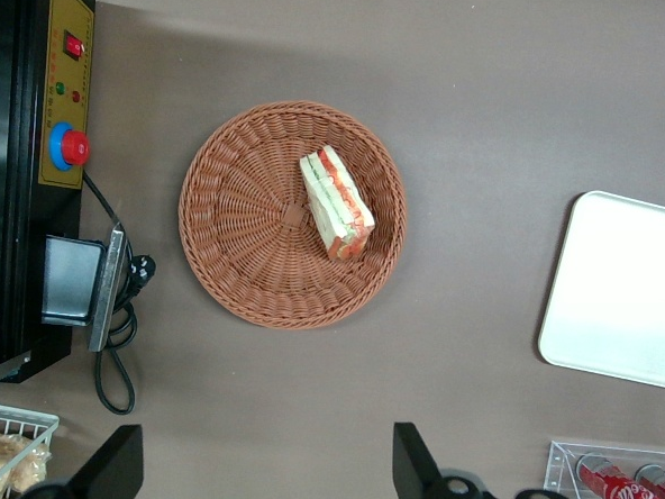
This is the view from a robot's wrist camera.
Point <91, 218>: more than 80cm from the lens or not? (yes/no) no
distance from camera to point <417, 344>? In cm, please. around 63.6cm
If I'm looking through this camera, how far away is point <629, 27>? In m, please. around 0.631m
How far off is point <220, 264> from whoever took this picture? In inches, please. around 22.8in
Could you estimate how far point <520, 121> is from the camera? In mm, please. around 627mm
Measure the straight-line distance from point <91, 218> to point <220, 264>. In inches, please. around 7.5in
